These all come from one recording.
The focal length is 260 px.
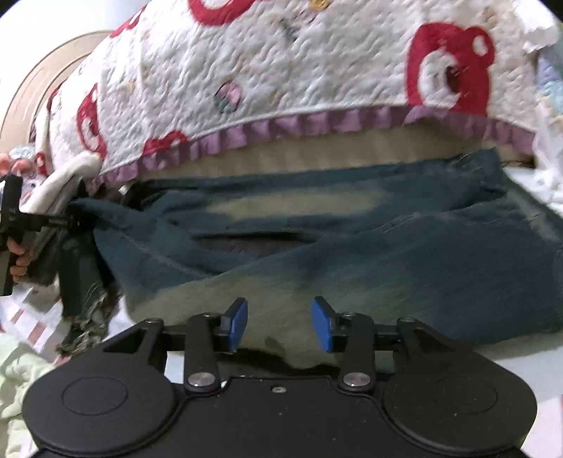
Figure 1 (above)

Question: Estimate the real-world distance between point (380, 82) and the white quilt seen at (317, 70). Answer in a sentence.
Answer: The segment joining point (380, 82) and the white quilt seen at (317, 70) has a length of 11.4 centimeters.

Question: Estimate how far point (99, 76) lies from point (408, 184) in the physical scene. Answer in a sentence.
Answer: The actual distance between point (408, 184) and point (99, 76) is close to 81.7 centimeters.

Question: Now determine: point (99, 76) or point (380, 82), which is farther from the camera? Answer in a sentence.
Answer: In terms of distance to the camera, between point (99, 76) and point (380, 82) the larger belongs to point (99, 76).

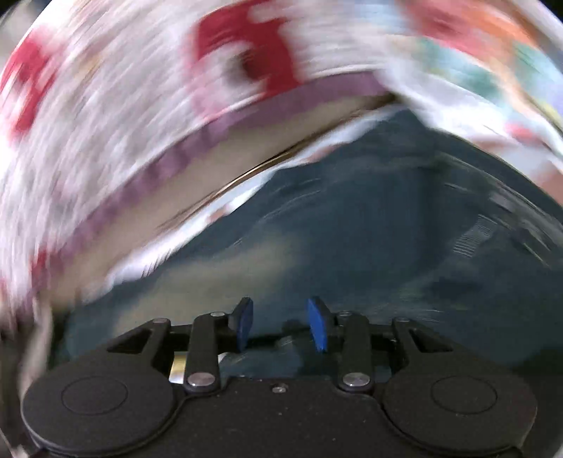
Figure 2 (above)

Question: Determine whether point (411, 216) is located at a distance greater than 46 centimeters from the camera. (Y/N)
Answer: N

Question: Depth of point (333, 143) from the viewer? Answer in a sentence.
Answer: From the lens, point (333, 143) is about 38.6 centimeters away.

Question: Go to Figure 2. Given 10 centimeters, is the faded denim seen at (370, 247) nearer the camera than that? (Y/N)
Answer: N

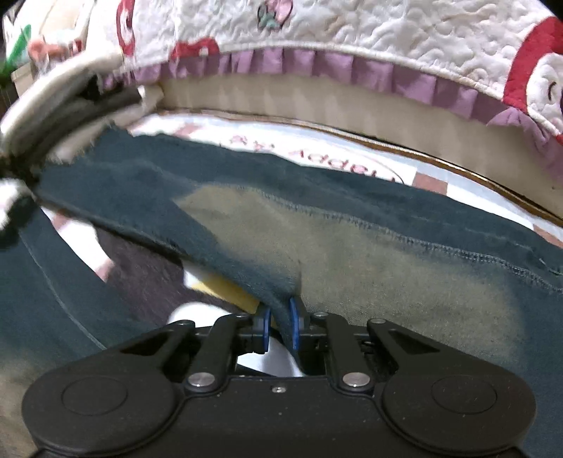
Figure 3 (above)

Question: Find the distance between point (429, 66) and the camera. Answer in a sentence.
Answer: The camera is separated from point (429, 66) by 22.8 centimeters.

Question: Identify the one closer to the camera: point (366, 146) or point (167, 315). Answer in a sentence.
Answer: Between point (366, 146) and point (167, 315), the one closer to the camera is point (167, 315).

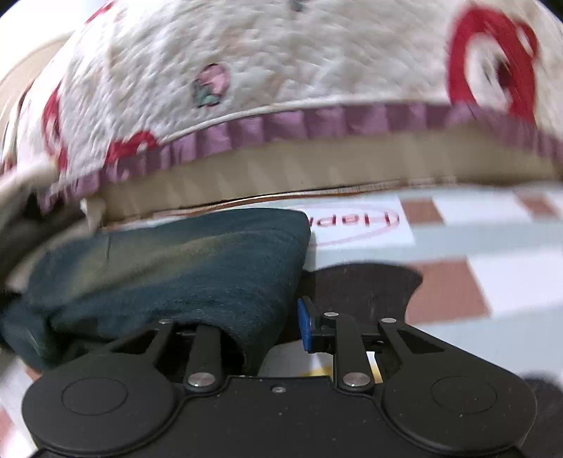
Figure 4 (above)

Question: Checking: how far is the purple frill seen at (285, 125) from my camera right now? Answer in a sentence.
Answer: The depth at the purple frill seen at (285, 125) is 33.8 centimeters.

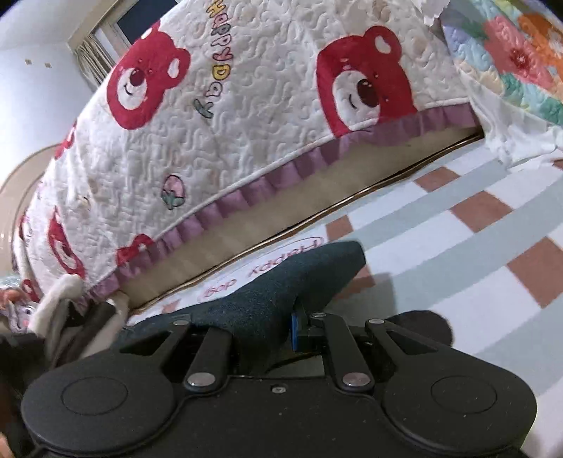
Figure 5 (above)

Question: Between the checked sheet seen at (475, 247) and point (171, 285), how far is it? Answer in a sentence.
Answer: The vector from point (171, 285) to the checked sheet seen at (475, 247) has a length of 66.0 centimeters.

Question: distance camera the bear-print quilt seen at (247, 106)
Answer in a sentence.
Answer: The distance from the camera to the bear-print quilt seen at (247, 106) is 41.8 centimeters.

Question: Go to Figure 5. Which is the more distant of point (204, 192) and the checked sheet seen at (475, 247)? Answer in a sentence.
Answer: Of point (204, 192) and the checked sheet seen at (475, 247), the more remote from the camera is point (204, 192).

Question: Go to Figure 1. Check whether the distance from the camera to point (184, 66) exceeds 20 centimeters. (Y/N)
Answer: Y

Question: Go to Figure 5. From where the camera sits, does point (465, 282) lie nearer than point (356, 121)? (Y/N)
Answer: Y

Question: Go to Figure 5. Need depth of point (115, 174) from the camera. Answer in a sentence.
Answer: The distance from the camera to point (115, 174) is 49.7 centimeters.

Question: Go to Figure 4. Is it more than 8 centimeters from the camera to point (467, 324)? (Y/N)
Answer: Y

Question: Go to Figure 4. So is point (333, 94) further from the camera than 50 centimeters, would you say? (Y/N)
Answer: N

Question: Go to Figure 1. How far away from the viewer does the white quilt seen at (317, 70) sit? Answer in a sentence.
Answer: Along the camera's viewing axis, the white quilt seen at (317, 70) is 38.8 centimeters out.

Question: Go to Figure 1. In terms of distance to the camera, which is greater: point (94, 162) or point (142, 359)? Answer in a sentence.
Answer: Comparing how far point (94, 162) and point (142, 359) are from the camera, the farther is point (94, 162).

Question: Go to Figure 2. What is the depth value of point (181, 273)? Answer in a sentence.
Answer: The depth of point (181, 273) is 31.6 centimeters.

